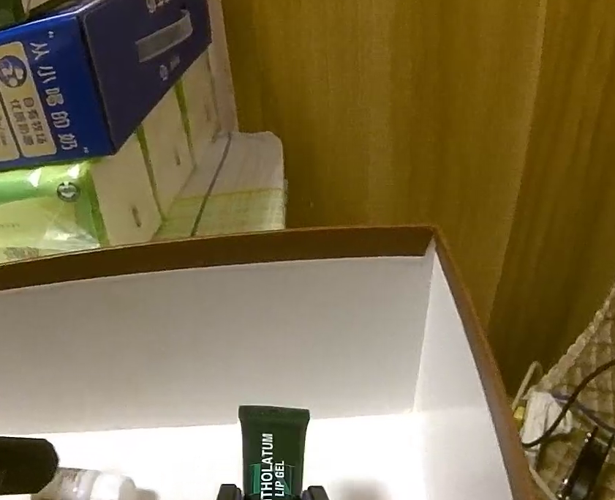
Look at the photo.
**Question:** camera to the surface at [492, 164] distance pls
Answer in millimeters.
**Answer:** Depth: 568 millimetres.

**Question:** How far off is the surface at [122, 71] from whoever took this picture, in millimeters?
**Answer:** Its depth is about 304 millimetres.

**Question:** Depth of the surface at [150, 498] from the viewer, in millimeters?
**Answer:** Maybe 234 millimetres.

